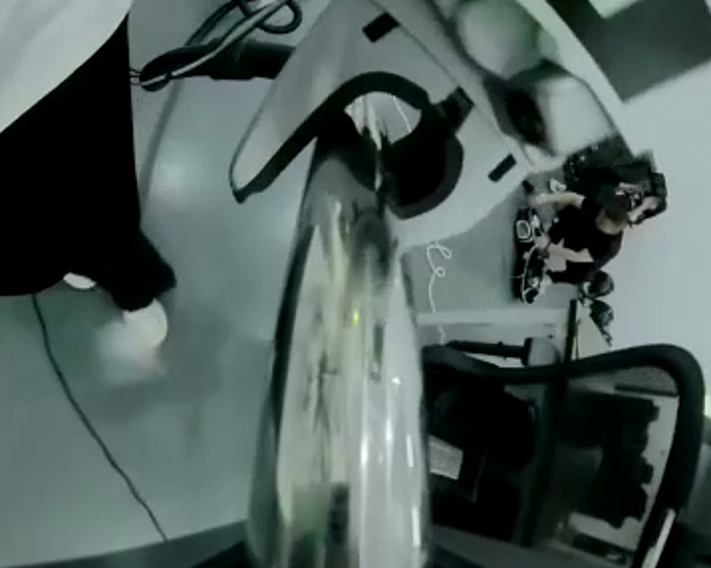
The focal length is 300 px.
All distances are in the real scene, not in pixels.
measured distance the spot at (449,376) to the spot at (237,455): 0.776 m
nearer the camera, the spot at (237,455) or the spot at (449,376): The spot at (449,376)
distance camera to the spot at (273,296): 1.063 m
camera-nearest of the spot at (223,426) and the spot at (531,275): The spot at (223,426)
estimated depth of the spot at (86,392): 0.650 m
